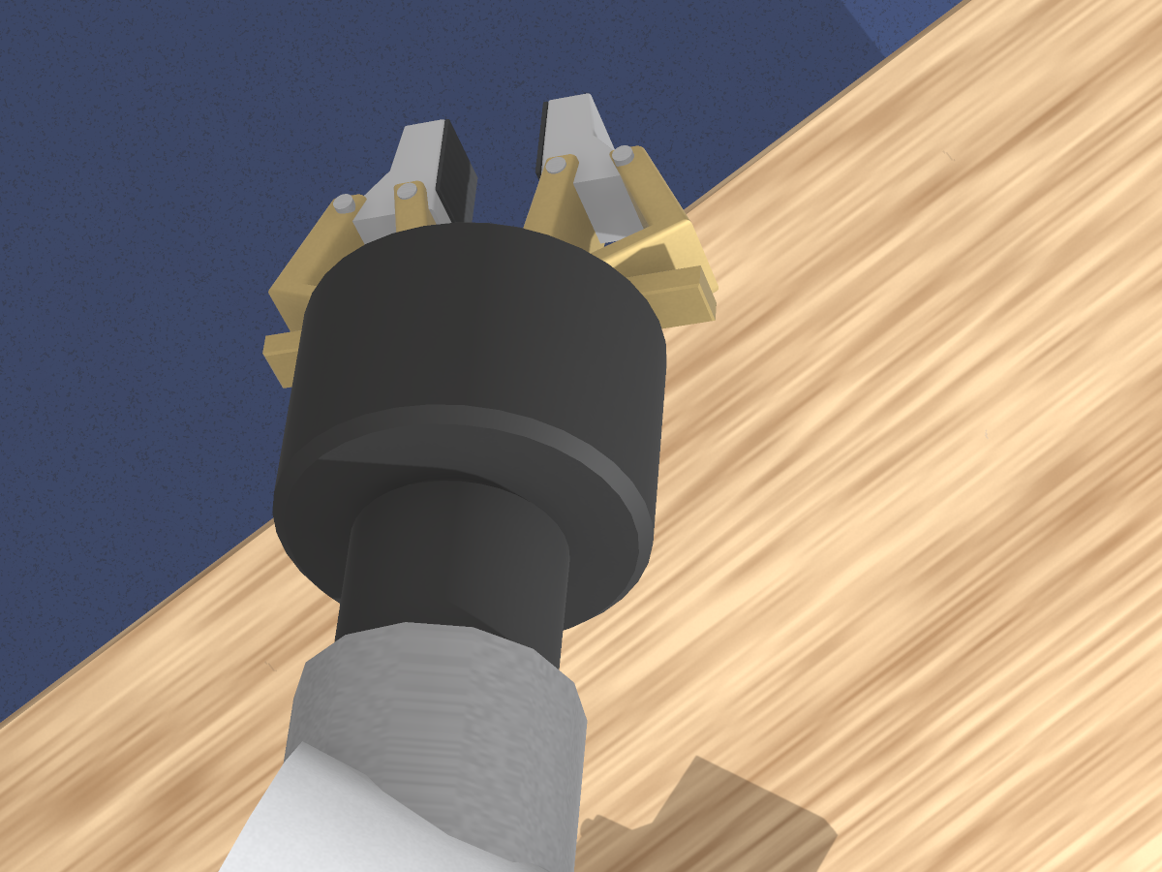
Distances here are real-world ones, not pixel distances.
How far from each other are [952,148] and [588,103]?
40.4 cm

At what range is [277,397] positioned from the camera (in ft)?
6.005

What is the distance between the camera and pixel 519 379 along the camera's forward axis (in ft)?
2.126

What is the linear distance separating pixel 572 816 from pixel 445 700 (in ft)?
0.114

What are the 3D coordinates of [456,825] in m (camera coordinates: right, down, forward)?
(-0.022, 0.070, 0.594)

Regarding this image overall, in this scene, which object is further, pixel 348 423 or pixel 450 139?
pixel 450 139

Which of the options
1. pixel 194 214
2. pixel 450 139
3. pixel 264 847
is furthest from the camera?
pixel 194 214

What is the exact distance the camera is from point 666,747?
43.07 inches

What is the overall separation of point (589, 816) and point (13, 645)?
2.600 feet

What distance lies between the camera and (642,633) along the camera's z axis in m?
1.097

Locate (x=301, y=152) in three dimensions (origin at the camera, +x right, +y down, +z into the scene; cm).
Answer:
(-15.5, -15.7, 184.1)

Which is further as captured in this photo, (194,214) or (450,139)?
(194,214)

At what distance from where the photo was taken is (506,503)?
65.0cm

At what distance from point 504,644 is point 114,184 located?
1255 millimetres

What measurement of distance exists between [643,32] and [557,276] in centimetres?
119.5

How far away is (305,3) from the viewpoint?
184.8cm

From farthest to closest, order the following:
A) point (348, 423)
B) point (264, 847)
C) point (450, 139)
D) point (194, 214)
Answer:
point (194, 214)
point (450, 139)
point (348, 423)
point (264, 847)

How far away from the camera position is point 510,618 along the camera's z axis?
635 mm

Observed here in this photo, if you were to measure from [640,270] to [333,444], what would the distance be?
0.084 metres

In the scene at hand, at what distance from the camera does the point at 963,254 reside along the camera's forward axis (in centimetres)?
110.7

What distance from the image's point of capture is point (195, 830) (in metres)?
1.092

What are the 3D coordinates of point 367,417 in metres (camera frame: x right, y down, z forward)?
(-0.042, -0.004, 0.646)

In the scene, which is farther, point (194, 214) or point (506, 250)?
point (194, 214)
